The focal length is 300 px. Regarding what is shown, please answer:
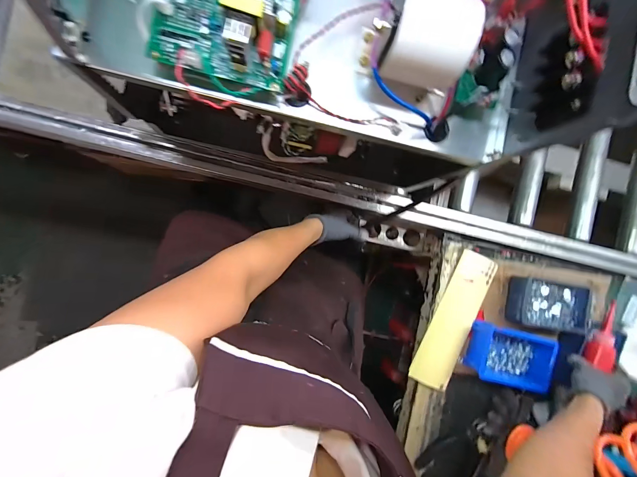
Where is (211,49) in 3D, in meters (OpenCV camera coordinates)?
(-0.101, -0.178, 0.279)

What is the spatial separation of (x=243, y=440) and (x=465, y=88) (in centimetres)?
37.1

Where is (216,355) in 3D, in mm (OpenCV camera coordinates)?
(-67, 78, 197)

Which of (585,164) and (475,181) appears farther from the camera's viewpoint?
(585,164)

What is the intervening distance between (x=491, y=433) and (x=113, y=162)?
128.8cm

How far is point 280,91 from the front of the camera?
0.290 m

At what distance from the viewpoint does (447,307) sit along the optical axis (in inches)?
22.73

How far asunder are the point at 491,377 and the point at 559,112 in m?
0.508

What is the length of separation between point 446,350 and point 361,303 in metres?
0.186

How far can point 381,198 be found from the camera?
59.4 cm

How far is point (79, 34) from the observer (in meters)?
0.277

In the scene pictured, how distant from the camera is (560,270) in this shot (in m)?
0.615

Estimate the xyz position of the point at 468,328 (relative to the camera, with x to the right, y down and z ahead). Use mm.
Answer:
(294, 176, 580)

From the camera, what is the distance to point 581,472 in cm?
38.5

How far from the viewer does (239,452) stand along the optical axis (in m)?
0.160

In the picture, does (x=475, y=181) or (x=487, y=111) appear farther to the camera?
(x=475, y=181)

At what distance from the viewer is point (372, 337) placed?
98.4 cm

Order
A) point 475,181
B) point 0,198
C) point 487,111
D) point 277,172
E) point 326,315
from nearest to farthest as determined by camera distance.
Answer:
point 487,111, point 326,315, point 277,172, point 475,181, point 0,198

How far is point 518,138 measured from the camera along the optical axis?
1.010 feet

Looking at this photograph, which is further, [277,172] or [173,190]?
[173,190]

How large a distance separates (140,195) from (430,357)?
44.83 inches

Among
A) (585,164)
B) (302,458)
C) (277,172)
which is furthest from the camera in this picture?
(585,164)

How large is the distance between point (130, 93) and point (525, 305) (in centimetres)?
74.7
